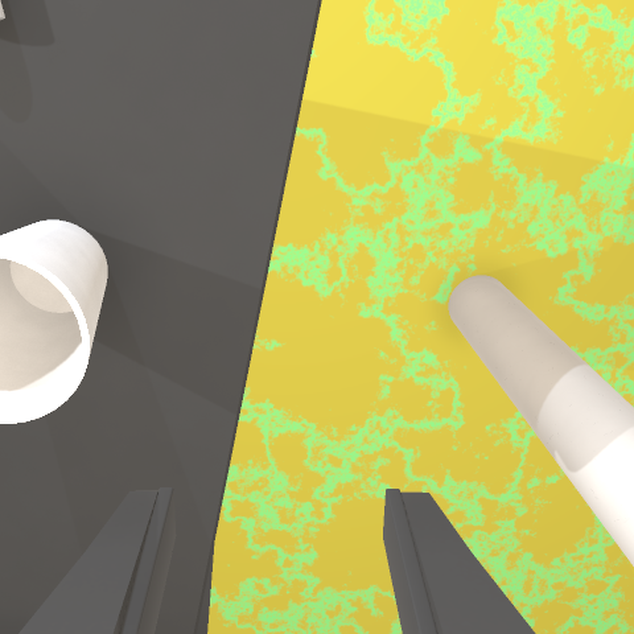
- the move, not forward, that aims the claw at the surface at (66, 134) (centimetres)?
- 11.0 centimeters to the left / 2.4 centimeters up
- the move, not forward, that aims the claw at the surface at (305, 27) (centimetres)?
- 1.2 centimeters to the right / 7.5 centimeters up
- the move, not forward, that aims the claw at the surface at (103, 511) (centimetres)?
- 11.1 centimeters to the left / 20.3 centimeters down
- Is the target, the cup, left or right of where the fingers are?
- Left
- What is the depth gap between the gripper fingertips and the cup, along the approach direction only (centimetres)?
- ~25.9 centimeters
